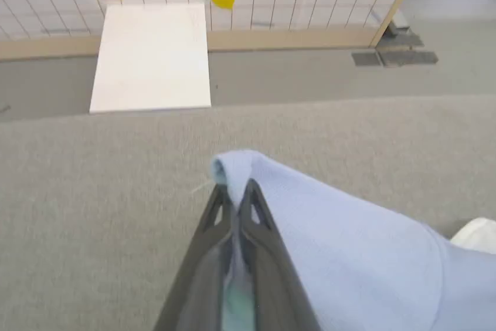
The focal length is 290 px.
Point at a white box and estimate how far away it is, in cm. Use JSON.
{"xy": [152, 55], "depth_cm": 58.2}
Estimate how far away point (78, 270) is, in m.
0.197
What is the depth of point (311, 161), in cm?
24.0
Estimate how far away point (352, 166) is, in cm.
23.9
